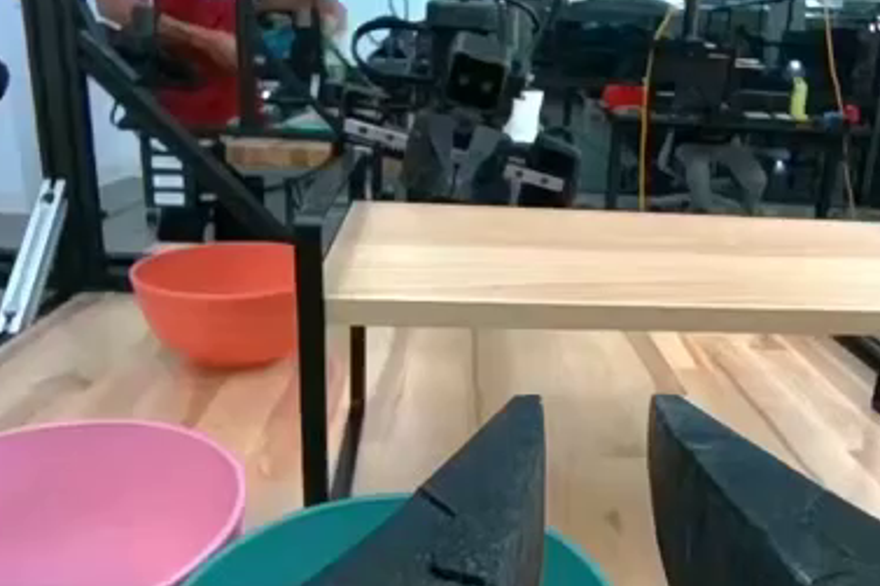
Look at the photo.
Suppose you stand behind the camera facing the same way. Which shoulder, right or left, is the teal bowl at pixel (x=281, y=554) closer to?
left
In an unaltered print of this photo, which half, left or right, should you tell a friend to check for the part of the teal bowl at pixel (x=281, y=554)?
left
